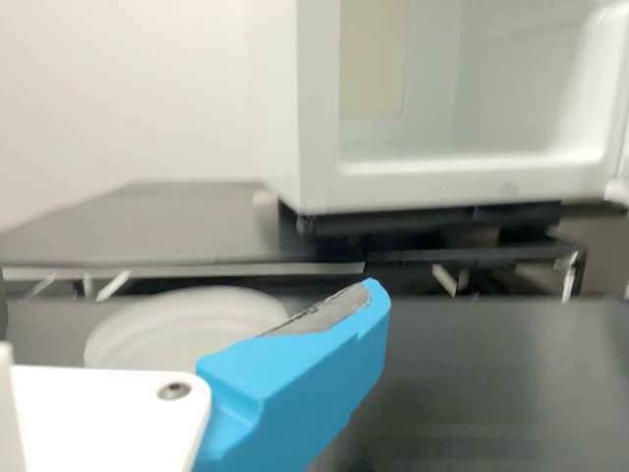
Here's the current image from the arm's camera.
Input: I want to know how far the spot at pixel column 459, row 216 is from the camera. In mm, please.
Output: Around 397 mm.
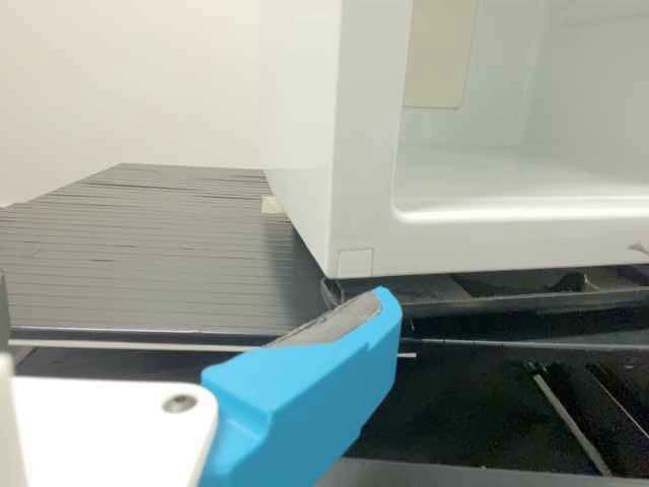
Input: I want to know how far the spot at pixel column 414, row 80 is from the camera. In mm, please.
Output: Around 492 mm.
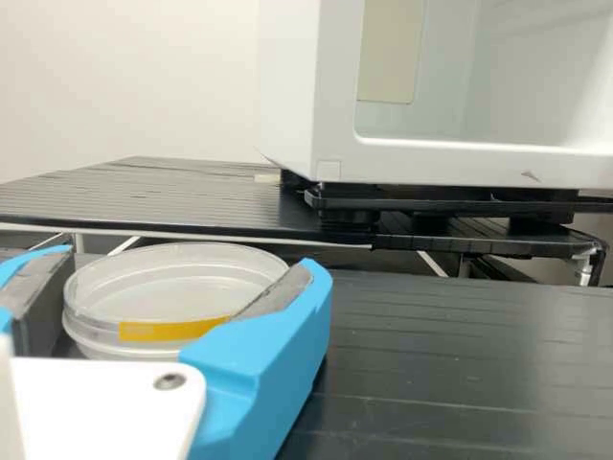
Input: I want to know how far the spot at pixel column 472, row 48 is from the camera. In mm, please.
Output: Around 607 mm.
